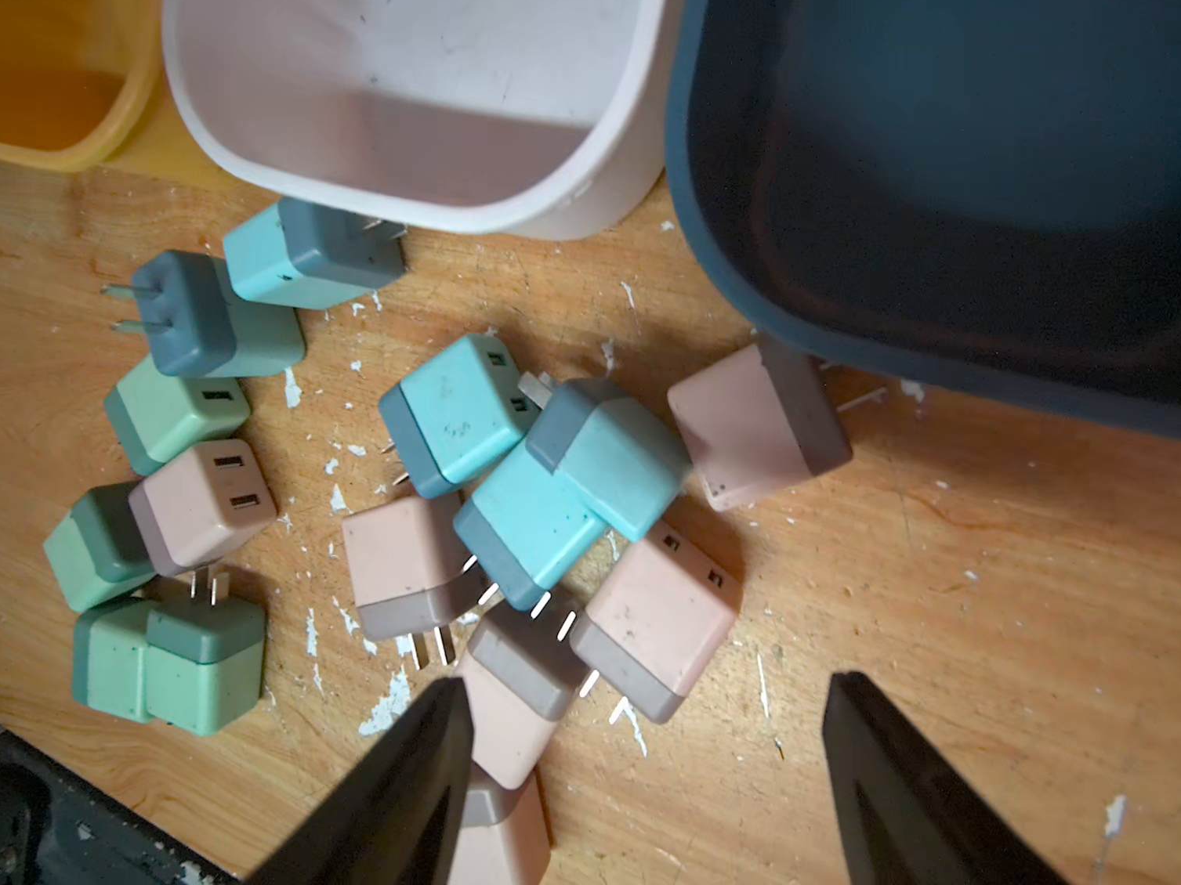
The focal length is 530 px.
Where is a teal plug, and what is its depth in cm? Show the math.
Pixel: (96, 547)
Endpoints: (83, 496), (123, 593)
Apparent span = √((123 − 83)² + (593 − 496)²) = 105 px
True span ≈ 4.6 cm
Distance = focal length × true span / apparent span = 530 × 4.6 / 105 = 23.2 cm
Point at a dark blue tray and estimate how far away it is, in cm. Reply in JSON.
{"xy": [1041, 175], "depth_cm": 15.5}
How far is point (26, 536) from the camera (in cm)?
29.5
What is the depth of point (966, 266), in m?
0.161
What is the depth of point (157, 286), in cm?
19.5
